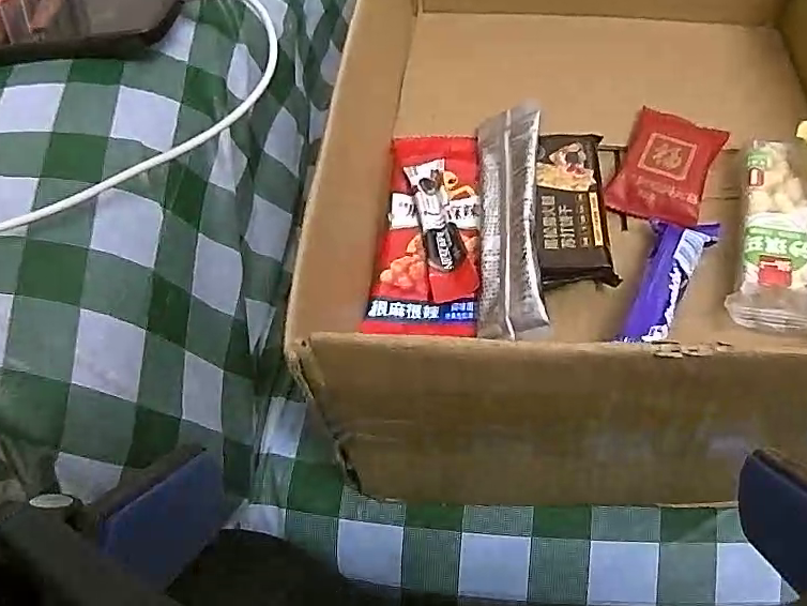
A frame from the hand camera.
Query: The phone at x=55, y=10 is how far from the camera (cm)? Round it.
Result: 35 cm
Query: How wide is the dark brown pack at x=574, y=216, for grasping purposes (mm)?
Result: 35 mm
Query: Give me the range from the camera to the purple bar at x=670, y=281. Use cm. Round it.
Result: 37 cm
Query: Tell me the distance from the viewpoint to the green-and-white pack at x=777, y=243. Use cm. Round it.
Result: 38 cm
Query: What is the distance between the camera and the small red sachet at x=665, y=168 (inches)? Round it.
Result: 17 in
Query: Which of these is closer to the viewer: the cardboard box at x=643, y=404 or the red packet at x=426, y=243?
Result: the cardboard box
